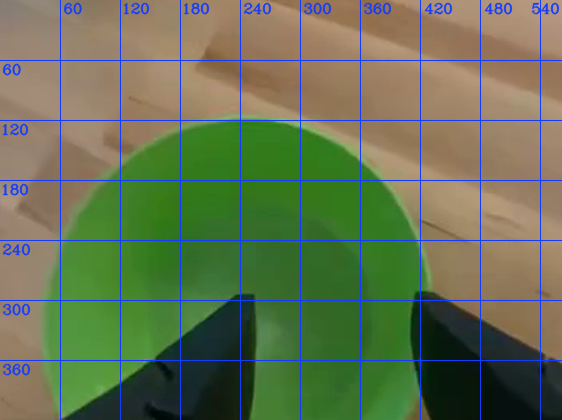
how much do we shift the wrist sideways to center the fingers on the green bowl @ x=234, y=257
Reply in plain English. Around 3.3 centimetres left.
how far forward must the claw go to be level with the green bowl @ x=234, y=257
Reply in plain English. It's 9.1 centimetres.
